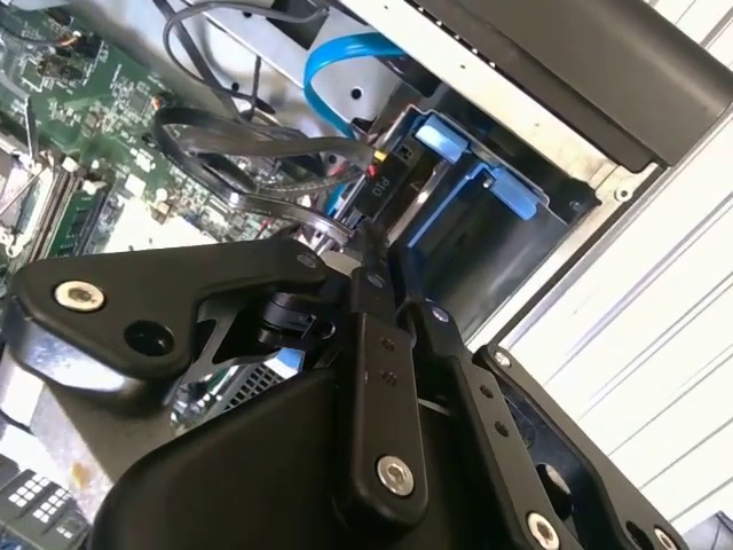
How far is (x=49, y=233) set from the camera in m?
0.329

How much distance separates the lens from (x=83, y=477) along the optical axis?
0.203 feet

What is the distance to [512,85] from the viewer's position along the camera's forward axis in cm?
13.0

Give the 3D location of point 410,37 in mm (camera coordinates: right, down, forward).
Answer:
(13, -69, 131)

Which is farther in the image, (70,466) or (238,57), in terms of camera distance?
(238,57)

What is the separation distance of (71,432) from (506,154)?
0.450 ft

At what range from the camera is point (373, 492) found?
0.062 meters

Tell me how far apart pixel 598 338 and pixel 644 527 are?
27.2 cm

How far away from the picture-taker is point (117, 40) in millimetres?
307

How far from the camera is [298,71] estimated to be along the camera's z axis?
0.205 m

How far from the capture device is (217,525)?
2.16 inches

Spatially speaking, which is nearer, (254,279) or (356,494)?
(356,494)

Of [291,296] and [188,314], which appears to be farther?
[291,296]

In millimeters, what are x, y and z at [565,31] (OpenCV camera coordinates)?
(55, -67, 124)

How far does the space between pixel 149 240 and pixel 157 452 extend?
0.312m

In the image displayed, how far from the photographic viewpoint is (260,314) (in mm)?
107

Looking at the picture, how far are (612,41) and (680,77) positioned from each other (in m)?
0.022
